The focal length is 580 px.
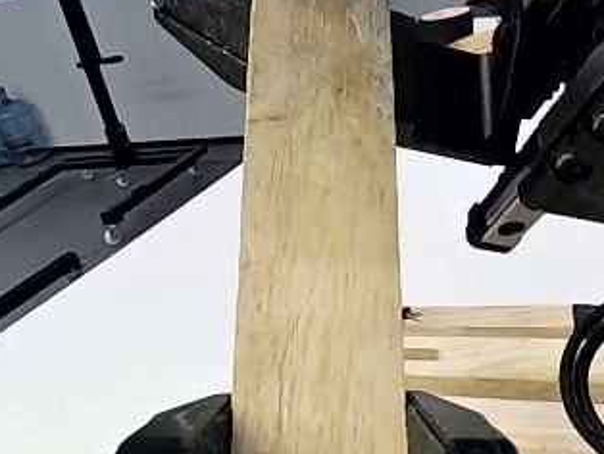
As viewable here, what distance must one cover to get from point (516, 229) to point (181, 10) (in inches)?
4.16

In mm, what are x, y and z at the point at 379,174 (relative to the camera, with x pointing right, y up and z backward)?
(15, 9, -113)

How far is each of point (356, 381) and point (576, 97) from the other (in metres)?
0.076

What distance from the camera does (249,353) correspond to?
94 mm

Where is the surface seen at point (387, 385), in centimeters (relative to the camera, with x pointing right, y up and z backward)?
(1.4, -2.5, -8.9)

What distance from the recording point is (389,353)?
9.3 centimetres

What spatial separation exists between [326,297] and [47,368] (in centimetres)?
41.8

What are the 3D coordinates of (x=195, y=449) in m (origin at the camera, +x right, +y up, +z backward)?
(-0.014, -0.028, -0.070)

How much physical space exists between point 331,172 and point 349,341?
35 mm

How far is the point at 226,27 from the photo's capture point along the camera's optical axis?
6.66 inches

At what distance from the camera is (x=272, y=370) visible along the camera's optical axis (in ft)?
0.300

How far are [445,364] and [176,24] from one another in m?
0.243

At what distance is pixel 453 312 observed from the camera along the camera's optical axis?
387mm

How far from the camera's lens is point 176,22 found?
173mm

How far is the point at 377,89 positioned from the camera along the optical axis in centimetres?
12.3

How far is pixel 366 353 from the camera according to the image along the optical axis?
0.304 ft

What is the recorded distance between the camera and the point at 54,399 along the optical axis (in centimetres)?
41.4
